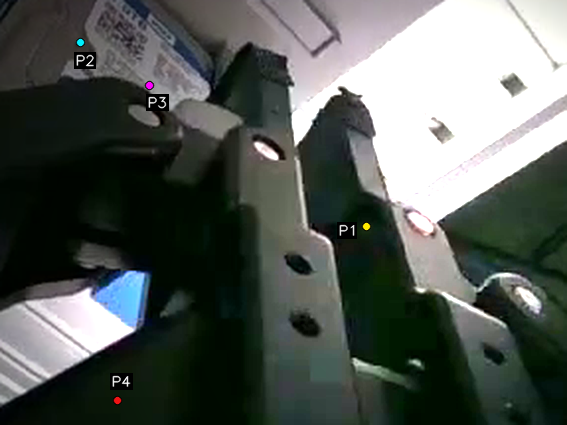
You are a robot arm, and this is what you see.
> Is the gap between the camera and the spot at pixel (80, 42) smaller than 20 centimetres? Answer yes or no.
no
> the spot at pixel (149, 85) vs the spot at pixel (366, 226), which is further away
spot at pixel (149, 85)
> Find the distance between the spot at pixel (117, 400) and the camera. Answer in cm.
7.4
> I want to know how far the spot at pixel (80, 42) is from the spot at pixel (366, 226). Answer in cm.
16.1
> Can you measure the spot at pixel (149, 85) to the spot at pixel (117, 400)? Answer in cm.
21.4
